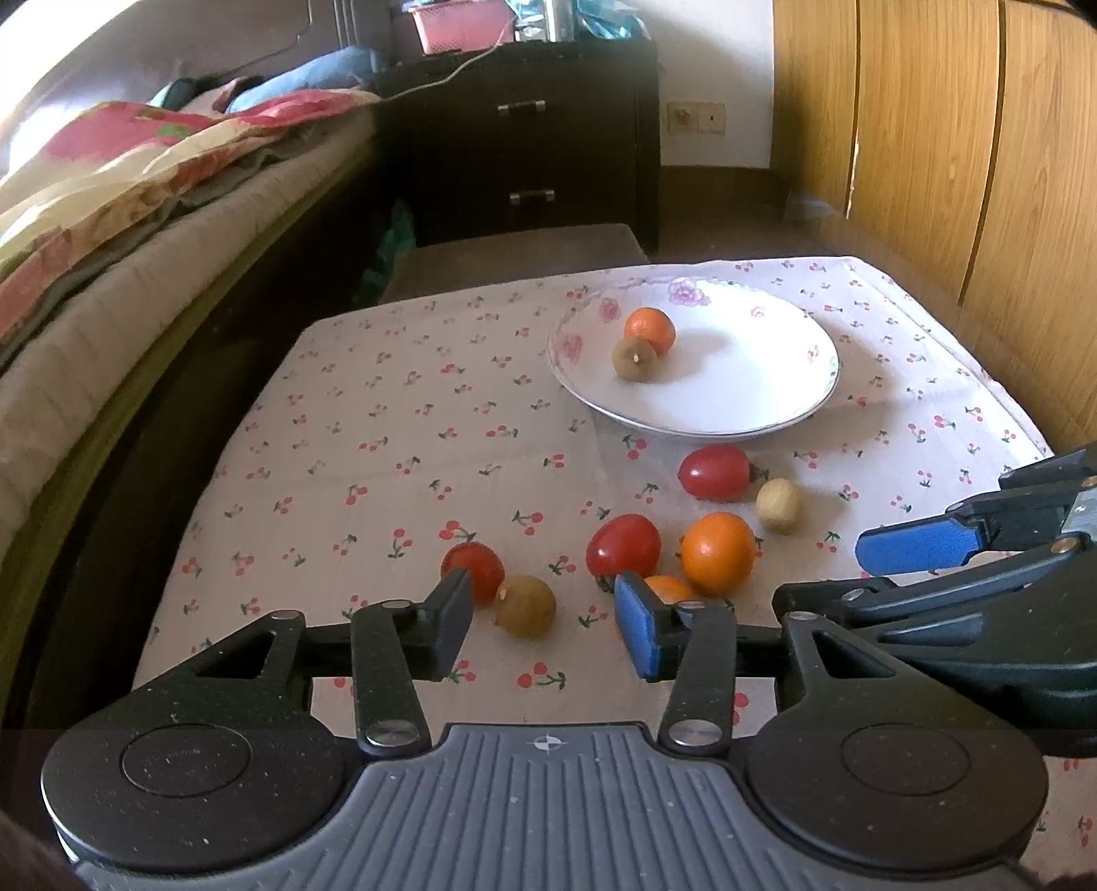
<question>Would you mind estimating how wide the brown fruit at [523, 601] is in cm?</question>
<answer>2.4 cm</answer>
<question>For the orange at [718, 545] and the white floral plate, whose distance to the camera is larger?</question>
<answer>the white floral plate</answer>
